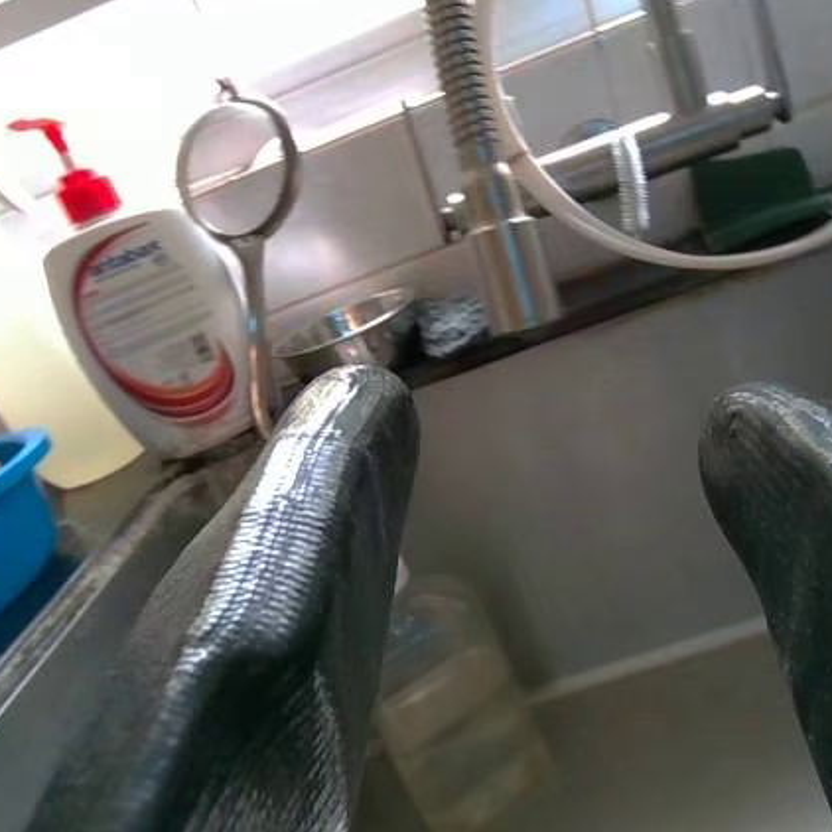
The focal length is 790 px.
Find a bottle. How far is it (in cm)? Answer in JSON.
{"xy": [452, 706], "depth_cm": 41.2}
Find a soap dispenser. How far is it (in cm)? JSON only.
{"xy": [142, 332], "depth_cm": 41.5}
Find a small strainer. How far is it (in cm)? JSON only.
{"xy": [237, 174], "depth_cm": 44.4}
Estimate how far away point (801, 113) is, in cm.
43.8
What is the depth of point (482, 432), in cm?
43.6
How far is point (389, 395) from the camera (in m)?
0.093
